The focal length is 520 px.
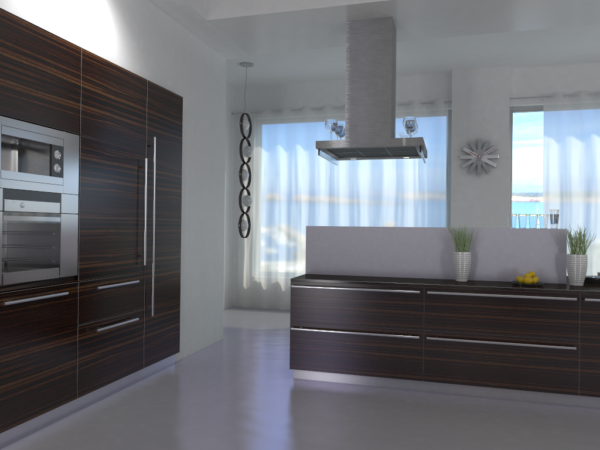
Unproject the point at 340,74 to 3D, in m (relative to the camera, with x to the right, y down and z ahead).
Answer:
(0.59, -2.18, 7.49)

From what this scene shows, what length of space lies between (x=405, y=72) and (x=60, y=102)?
5246 mm

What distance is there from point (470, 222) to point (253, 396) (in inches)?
174

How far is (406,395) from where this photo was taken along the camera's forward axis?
4000 millimetres

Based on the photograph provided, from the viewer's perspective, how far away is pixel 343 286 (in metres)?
4.25

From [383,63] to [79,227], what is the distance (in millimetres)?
2943

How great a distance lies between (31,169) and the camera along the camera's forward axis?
132 inches

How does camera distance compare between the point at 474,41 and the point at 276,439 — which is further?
the point at 474,41

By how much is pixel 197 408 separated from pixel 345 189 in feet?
15.2

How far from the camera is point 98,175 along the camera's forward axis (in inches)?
147

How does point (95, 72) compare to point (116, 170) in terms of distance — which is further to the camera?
point (116, 170)

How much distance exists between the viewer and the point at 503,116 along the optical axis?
7.05 metres

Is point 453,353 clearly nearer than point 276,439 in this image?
No

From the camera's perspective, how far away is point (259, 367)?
15.6 feet

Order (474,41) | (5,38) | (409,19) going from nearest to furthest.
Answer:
1. (5,38)
2. (409,19)
3. (474,41)

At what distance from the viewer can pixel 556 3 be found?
14.4ft

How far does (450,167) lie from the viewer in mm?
7480

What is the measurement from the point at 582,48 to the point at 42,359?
6612 mm

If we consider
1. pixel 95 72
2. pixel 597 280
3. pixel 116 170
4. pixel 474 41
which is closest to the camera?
pixel 95 72

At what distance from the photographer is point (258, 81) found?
7.94m

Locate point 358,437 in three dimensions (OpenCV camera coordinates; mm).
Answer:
(359, 1306, 3196)

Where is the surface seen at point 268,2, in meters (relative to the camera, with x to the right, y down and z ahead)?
(-0.29, -1.99, 4.66)

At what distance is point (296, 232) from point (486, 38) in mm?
3721
